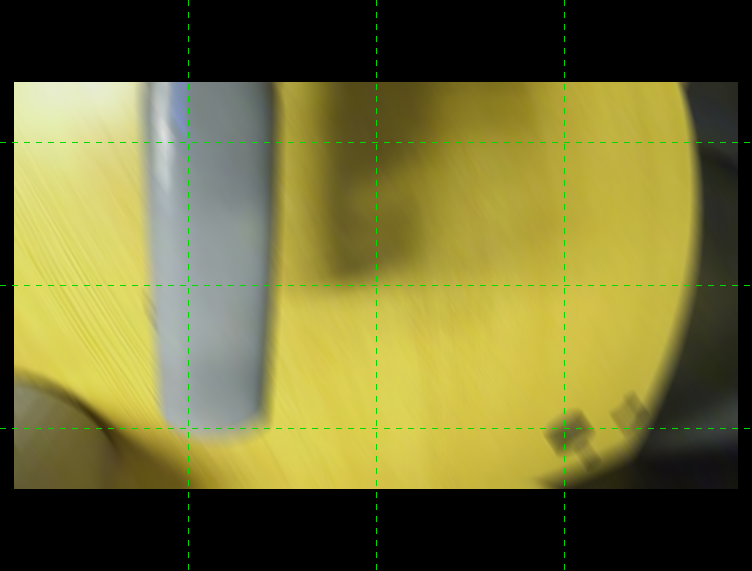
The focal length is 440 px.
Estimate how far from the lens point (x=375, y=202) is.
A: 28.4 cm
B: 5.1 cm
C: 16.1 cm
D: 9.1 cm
A
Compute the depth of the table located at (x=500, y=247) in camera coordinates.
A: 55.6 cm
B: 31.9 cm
B
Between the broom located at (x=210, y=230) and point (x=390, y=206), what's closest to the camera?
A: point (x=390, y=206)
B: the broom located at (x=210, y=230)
B
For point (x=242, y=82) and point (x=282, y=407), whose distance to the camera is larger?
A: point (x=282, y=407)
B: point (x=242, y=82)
A
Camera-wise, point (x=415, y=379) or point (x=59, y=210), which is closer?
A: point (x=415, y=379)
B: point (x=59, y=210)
B
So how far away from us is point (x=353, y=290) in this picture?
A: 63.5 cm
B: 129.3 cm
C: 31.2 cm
C
